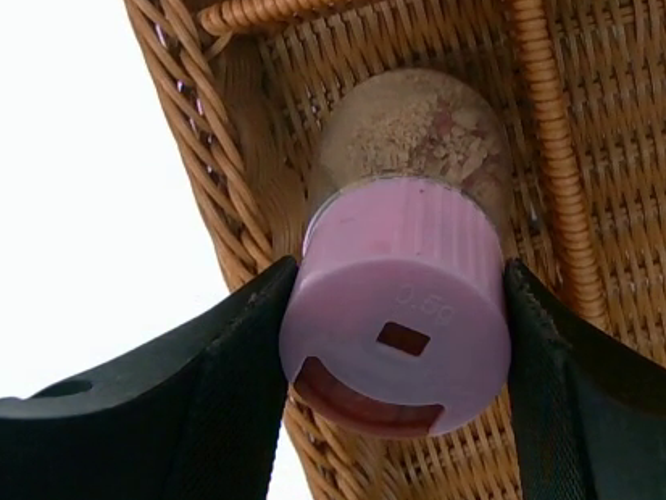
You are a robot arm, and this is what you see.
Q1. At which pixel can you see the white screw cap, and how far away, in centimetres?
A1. I don't see a white screw cap.

